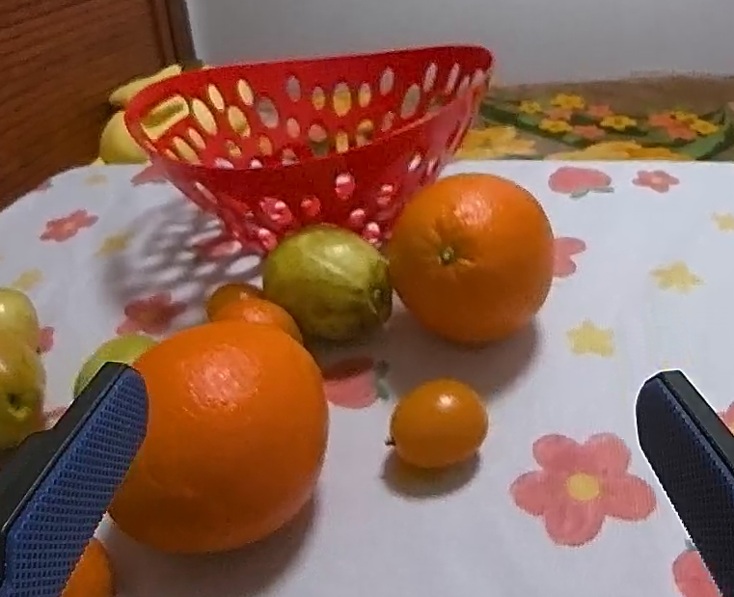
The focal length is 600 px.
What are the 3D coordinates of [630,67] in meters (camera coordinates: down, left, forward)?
(-0.845, -1.002, 1.966)

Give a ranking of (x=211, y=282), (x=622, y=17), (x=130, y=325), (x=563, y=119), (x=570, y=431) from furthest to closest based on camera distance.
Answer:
(x=622, y=17) → (x=563, y=119) → (x=211, y=282) → (x=130, y=325) → (x=570, y=431)

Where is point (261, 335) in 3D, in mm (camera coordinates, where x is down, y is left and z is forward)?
(13, 37, 208)

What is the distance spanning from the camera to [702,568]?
17.2 centimetres

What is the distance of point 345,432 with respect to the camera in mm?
258

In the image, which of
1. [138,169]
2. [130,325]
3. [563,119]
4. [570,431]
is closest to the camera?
[570,431]

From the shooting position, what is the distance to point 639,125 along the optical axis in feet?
3.88

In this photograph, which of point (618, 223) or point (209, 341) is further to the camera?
point (618, 223)

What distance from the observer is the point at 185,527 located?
0.17m

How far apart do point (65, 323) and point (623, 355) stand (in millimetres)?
324

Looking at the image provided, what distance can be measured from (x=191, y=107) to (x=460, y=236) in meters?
0.28

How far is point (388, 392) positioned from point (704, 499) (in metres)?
0.20

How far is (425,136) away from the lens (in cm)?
29.9

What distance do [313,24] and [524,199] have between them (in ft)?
7.21

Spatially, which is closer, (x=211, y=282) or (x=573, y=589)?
(x=573, y=589)

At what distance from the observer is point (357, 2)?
2082 mm

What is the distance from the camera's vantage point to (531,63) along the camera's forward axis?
2.06 metres

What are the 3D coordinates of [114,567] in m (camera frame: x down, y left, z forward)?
(0.111, 0.099, 0.205)

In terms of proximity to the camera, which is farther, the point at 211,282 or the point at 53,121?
the point at 53,121

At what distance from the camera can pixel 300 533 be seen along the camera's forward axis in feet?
0.71

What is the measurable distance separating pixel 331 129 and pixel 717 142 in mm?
989

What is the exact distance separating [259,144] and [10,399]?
30.0 cm

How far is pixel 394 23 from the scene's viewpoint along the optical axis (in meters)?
2.10
